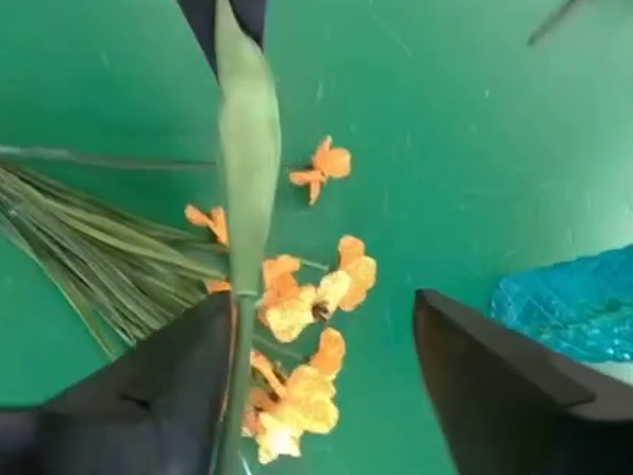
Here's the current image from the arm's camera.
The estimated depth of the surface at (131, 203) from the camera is 21 centimeters.
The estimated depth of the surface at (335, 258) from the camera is 25 centimeters.
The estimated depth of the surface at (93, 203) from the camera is 20 centimeters.
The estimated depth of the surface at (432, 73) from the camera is 33 centimeters.
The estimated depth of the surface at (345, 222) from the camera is 26 centimeters.
